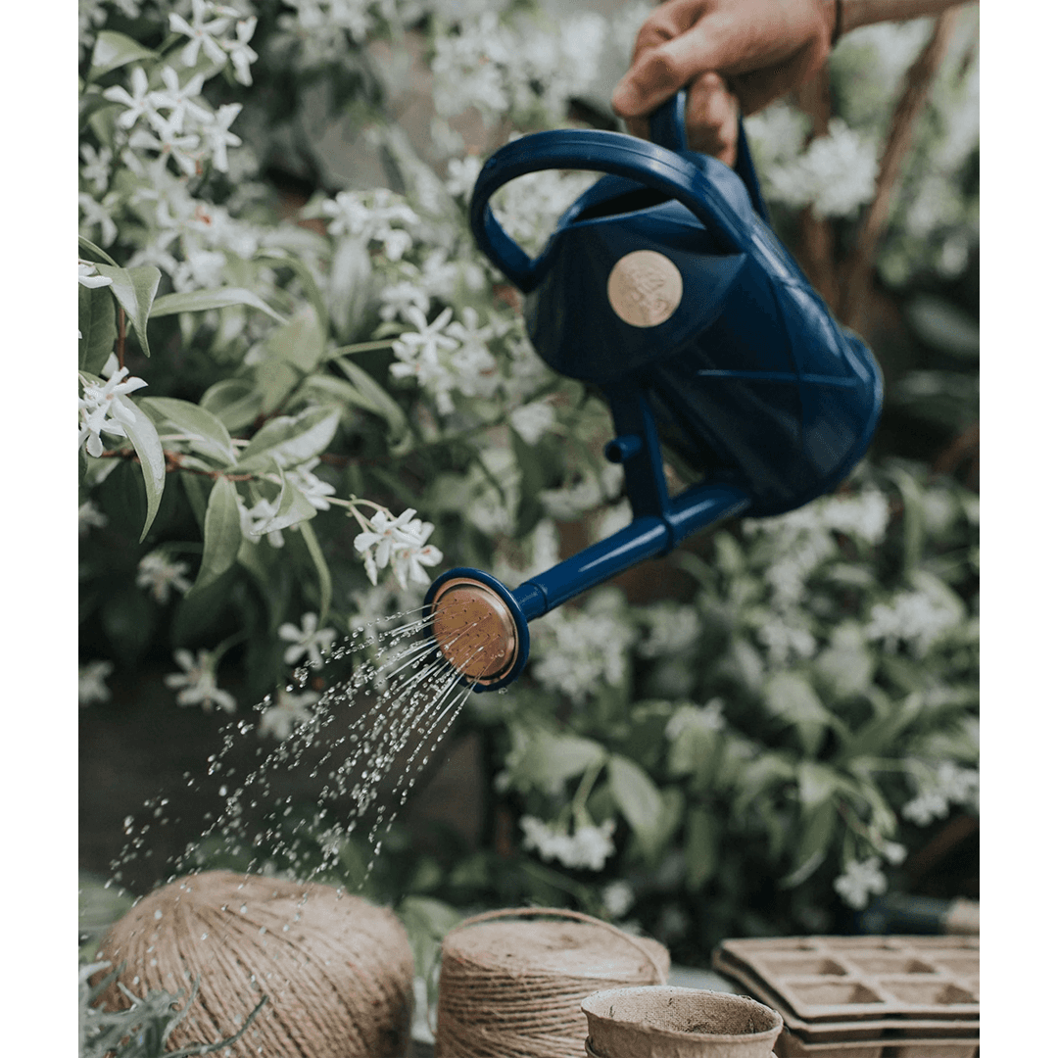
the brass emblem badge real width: 32 mm
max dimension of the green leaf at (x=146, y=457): 53 mm
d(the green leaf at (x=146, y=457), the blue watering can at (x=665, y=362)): 222 mm
